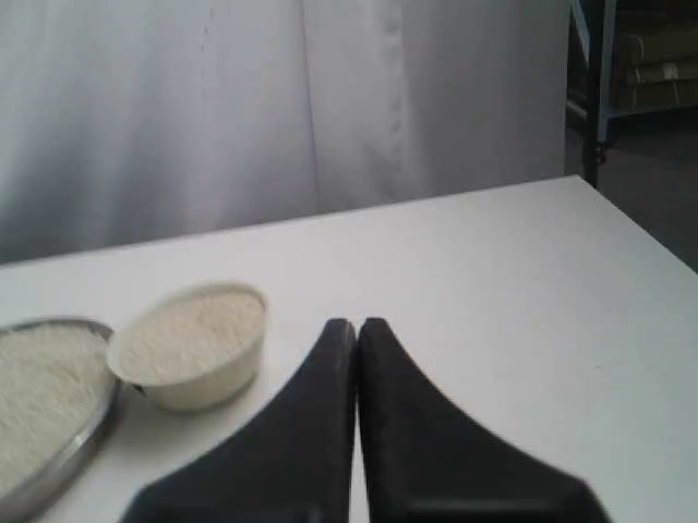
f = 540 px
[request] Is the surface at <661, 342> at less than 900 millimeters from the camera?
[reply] yes
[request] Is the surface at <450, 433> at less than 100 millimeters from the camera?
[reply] yes
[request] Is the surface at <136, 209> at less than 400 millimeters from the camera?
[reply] no
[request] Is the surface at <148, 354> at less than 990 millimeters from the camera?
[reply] yes
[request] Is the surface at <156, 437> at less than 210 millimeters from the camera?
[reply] no
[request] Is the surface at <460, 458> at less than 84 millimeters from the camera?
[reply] yes
